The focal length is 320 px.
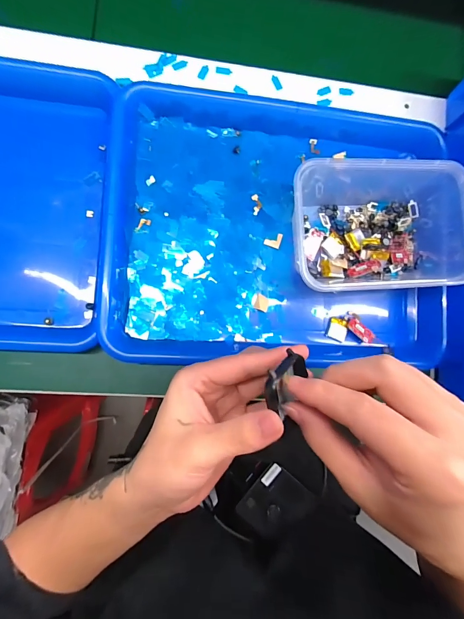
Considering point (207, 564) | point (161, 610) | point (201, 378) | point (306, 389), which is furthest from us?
point (207, 564)

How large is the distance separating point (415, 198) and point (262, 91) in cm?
19.3

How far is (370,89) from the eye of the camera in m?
0.35

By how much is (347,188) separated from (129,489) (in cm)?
33.1

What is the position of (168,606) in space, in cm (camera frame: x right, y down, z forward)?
(-5.2, 24.3, 26.1)

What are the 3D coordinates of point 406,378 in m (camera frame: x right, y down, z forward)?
(0.090, 0.036, 0.164)

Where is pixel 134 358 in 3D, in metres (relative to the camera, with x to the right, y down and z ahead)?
(-0.084, 0.042, 0.274)

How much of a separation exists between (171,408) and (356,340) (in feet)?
0.66

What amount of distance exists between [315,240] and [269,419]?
0.653 ft

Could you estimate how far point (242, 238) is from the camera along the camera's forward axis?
0.31 m

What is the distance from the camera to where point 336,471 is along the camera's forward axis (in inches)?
7.18

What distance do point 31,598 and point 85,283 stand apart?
0.26 m

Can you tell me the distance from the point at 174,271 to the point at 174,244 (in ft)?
0.08

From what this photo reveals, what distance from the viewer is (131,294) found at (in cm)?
29.4

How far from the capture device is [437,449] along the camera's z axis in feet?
0.48

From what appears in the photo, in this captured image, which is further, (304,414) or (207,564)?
(207,564)

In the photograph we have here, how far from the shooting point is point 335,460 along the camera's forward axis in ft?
0.59

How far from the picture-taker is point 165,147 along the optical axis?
306 millimetres

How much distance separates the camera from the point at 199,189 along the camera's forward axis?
1.009 ft

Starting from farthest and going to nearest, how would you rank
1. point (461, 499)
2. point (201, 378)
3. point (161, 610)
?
point (161, 610) > point (201, 378) > point (461, 499)

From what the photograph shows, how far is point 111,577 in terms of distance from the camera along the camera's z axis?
29.4 centimetres

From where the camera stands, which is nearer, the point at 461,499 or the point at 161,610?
the point at 461,499

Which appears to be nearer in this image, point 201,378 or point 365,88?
point 201,378
